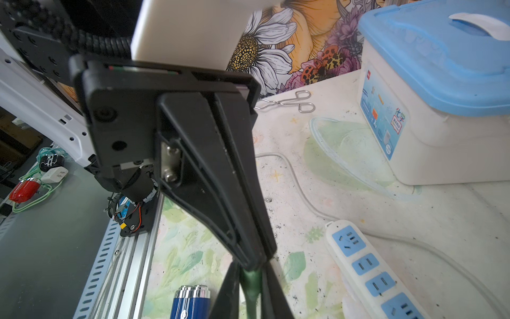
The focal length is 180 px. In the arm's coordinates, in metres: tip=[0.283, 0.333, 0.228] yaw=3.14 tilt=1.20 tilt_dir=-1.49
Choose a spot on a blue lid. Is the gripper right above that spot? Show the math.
Blue lid: pixel (450, 61)
Where the gripper would land: (251, 268)
Gap right in the image ≈ 0.254 m
Gap up in the image ≈ 0.224 m
Image right, in the arm's axes = (cos(yaw), sin(yaw)) = (cos(3.14), sin(3.14)) = (-1.000, 0.002)
Image up, in the arm's axes = (-sin(yaw), cos(yaw)) = (-0.002, -1.000)
Move = gap right * image right + gap up * image up = 0.254 * (-1.000, 0.002) + 0.224 * (-0.002, -1.000) = (-0.254, -0.223) m
Target = tip + move = (0.283, 0.333) + (-0.254, -0.223) = (0.029, 0.110) m
Length of the move = sqrt((-0.254)^2 + (-0.223)^2) = 0.338 m
Lined up (within 0.02 m)? 0.338 >= 0.02, so no
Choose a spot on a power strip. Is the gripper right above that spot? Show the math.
Power strip: pixel (381, 291)
Where the gripper would land: (251, 268)
Gap right in the image ≈ 0.126 m
Gap up in the image ≈ 0.016 m, after correcting for the viewing angle (in raw pixels, the point is below the landing spot)
Image right, in the arm's axes = (cos(yaw), sin(yaw)) = (cos(3.14), sin(3.14)) = (-1.000, 0.002)
Image up, in the arm's axes = (-sin(yaw), cos(yaw)) = (-0.002, -1.000)
Move = gap right * image right + gap up * image up = 0.126 * (-1.000, 0.002) + 0.016 * (-0.002, -1.000) = (-0.126, -0.016) m
Target = tip + move = (0.283, 0.333) + (-0.126, -0.016) = (0.157, 0.317) m
Length of the move = sqrt((-0.126)^2 + (-0.016)^2) = 0.127 m
Lined up (within 0.02 m)? 0.127 >= 0.02, so no
